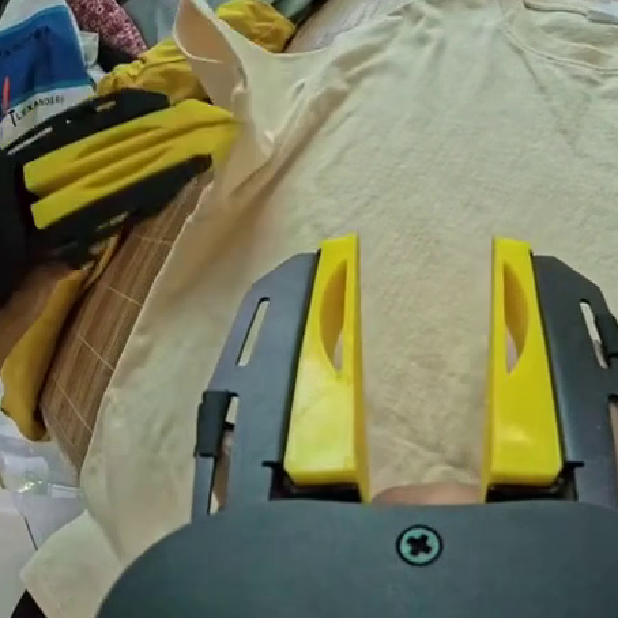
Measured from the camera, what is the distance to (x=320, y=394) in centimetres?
7.7

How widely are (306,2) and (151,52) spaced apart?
218mm

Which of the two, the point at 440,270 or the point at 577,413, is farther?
the point at 440,270

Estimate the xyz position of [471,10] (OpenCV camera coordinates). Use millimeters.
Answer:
(134, -278, 259)

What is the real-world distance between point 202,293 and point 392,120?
20.2 centimetres

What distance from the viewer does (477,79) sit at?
0.229m

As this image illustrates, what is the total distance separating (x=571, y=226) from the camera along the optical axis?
161mm

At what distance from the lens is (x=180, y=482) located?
0.848 feet

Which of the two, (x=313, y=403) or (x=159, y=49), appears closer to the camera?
(x=313, y=403)

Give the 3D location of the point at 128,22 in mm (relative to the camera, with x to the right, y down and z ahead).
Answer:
(-314, -414, 466)

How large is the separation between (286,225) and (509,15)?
0.876ft

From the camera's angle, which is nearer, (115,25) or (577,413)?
(577,413)

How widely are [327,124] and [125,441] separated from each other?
0.316m

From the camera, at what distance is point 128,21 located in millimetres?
465

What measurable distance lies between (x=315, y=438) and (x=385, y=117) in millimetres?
265

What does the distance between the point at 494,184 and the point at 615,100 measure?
10.6 centimetres

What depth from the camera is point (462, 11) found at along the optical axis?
0.872ft

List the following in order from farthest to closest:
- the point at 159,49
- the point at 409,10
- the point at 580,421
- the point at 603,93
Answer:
the point at 159,49 > the point at 409,10 > the point at 603,93 > the point at 580,421

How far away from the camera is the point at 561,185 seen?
170mm

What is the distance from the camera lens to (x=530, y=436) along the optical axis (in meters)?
0.059

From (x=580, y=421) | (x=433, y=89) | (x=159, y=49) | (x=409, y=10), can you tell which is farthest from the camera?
(x=159, y=49)

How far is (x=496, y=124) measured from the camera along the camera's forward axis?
207 millimetres

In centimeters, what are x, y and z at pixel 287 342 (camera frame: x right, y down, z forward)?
(-0.5, 0.7, 8.8)
